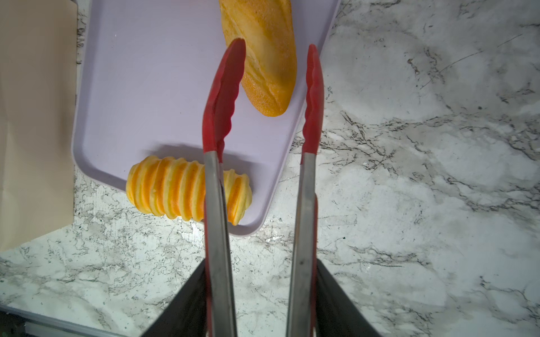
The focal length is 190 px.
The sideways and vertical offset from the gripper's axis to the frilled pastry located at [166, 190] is 102 mm left and 30 mm down.
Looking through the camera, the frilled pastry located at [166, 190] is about 205 mm away.
